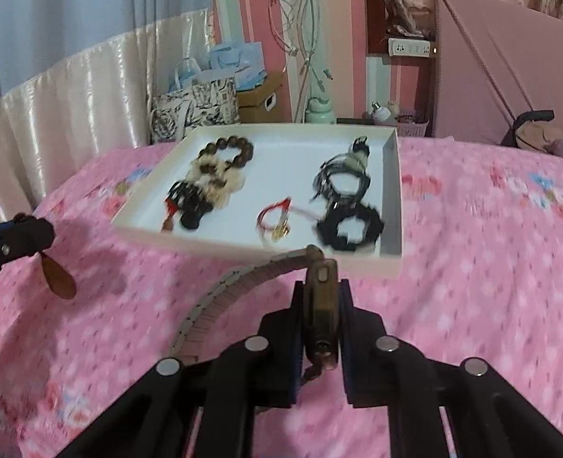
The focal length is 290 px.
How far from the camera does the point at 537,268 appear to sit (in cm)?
20.8

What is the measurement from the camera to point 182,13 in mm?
774

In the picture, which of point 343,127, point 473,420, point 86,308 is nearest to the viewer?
point 473,420

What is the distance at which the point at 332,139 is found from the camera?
1.370 feet

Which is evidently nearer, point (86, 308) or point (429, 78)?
point (86, 308)

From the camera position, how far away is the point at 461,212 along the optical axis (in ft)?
0.915

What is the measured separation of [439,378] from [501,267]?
236mm

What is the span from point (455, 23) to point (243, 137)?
2.548 ft

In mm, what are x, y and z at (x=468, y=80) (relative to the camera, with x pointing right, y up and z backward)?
(581, 470, -693)

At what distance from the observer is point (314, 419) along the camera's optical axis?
17.5 cm

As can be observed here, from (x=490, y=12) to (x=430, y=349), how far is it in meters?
1.011

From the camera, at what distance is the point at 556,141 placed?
56.7 centimetres

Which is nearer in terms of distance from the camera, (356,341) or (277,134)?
(356,341)

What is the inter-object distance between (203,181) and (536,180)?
0.471 metres

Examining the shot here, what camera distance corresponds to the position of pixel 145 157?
48.8 cm

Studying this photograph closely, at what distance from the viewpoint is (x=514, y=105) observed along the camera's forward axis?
2.239 ft

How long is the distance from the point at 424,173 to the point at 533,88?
0.819 m

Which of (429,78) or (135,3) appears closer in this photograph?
(135,3)

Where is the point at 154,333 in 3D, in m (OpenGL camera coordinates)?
(-0.122, -0.099, -0.245)

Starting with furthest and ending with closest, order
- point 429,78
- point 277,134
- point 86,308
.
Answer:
1. point 429,78
2. point 277,134
3. point 86,308

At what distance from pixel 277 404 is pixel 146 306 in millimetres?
248

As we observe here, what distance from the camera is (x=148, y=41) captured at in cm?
56.5

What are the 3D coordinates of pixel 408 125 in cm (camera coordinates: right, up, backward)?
(42.1, 34.6, -86.5)
